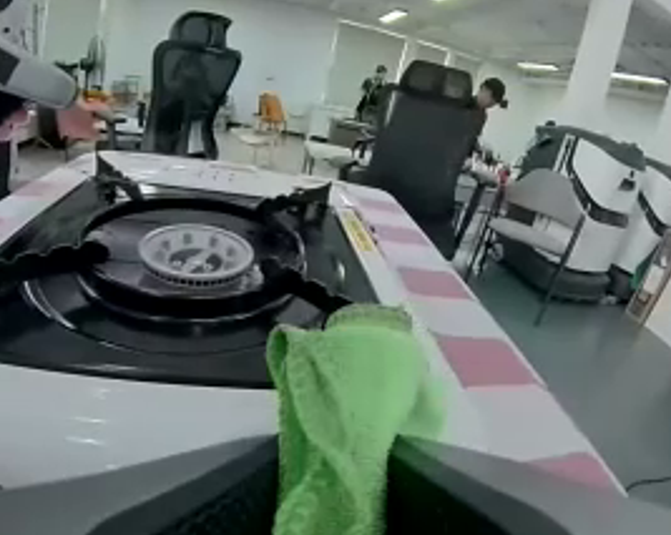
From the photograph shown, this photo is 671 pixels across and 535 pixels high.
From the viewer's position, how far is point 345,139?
200.57 inches

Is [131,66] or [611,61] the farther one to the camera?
[131,66]

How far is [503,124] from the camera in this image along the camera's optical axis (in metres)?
5.22

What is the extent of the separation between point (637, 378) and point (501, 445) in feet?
6.79

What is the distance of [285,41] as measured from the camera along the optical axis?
5281mm

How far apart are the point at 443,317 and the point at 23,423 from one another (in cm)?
35.3

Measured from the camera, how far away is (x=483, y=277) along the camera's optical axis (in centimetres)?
234.4

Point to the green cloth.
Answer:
(340,458)

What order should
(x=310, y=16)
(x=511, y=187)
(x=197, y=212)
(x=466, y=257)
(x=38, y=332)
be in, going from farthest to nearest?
1. (x=310, y=16)
2. (x=466, y=257)
3. (x=511, y=187)
4. (x=197, y=212)
5. (x=38, y=332)

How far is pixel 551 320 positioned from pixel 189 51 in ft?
7.66

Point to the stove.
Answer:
[149,287]

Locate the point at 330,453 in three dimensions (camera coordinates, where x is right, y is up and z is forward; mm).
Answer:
(-1, -41, 78)

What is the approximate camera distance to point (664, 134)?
94.96 inches

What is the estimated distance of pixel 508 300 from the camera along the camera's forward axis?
6.994 ft

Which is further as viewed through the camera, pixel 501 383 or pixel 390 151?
pixel 390 151

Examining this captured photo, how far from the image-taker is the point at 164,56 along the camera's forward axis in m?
1.40

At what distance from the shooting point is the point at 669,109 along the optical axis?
2362 millimetres

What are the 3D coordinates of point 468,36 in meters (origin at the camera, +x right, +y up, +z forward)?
(2.117, 3.684, 5.259)

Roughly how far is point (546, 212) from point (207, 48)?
2.00 metres
